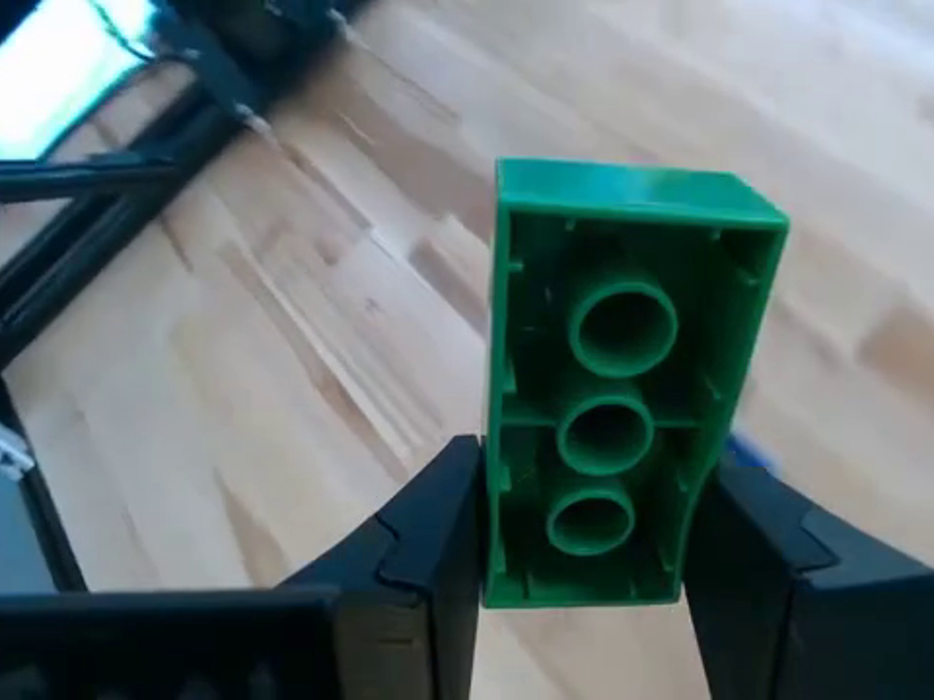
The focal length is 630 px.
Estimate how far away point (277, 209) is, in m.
0.497
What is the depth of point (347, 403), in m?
0.414
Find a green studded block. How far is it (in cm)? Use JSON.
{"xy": [619, 389], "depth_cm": 8.3}
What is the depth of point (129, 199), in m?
0.532
